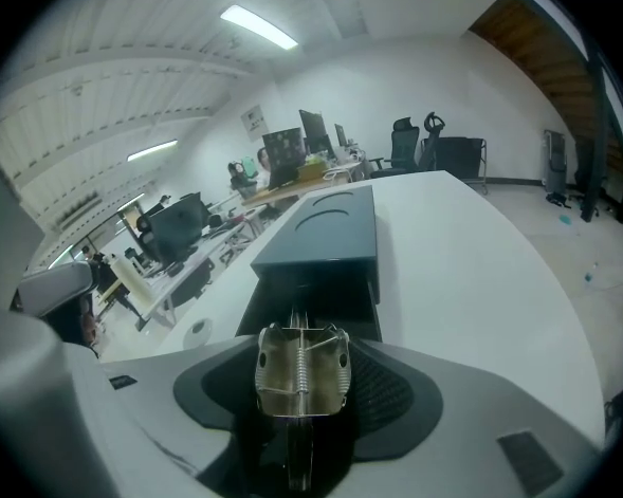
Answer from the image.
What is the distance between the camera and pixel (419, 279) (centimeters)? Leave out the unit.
19.3
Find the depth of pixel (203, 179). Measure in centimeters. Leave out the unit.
392.2
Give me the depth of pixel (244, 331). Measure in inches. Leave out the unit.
5.9
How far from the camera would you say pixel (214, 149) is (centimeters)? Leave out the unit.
333.4
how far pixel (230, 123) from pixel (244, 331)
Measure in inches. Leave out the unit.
174.1
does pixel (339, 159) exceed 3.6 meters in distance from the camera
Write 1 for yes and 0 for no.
0
